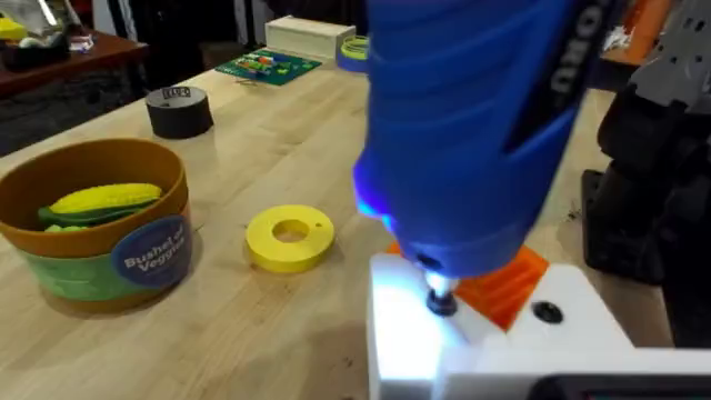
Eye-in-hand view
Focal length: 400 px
(1) Is it the case that the yellow corn vegetable at pixel <102, 202> lies farther from the camera than the bucket at pixel <106, 256>? Return JSON.
Solution: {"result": true}
(2) Is it the case that point <89, 33> lies farther from the camera than the black tape roll at pixel <179, 111>? Return JSON.
Solution: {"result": true}
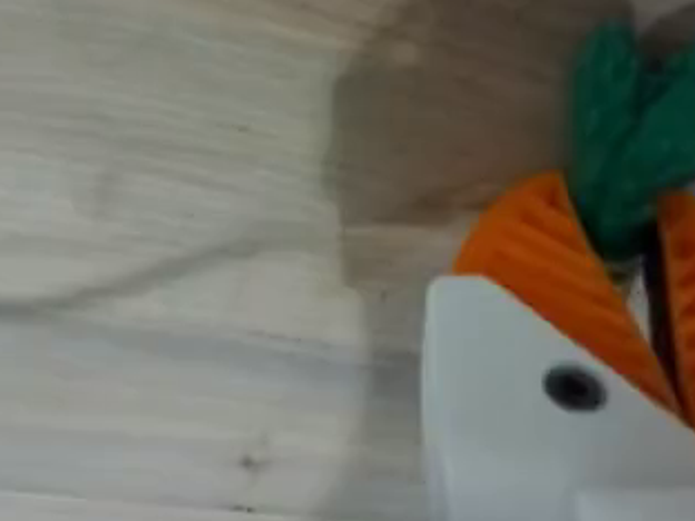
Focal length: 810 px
(3) Is it the case that point <324, 330> lies farther from the camera than point <493, 161>? Return JSON.
Solution: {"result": true}
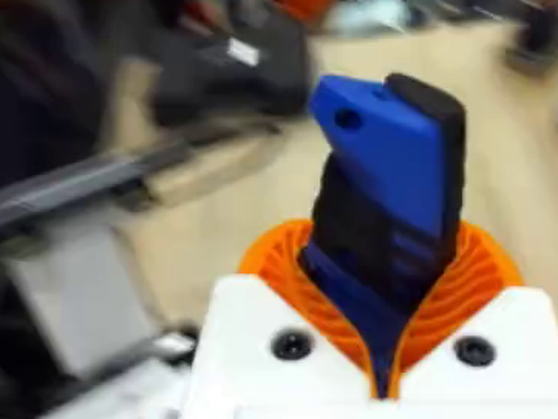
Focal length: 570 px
(4) Is it the case that point <464, 53> lies farther from the camera than point <53, 198>? Return JSON.
Solution: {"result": true}
